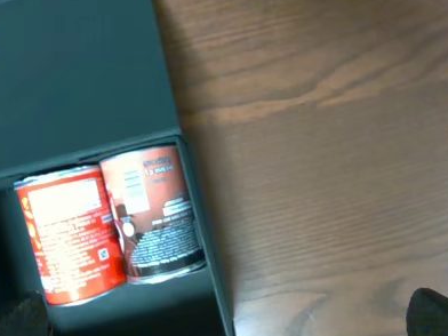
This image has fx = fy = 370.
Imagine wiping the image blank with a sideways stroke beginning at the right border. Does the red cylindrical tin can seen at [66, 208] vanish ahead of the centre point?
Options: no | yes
no
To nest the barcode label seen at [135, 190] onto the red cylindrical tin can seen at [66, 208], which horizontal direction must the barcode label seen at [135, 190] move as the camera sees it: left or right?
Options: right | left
left
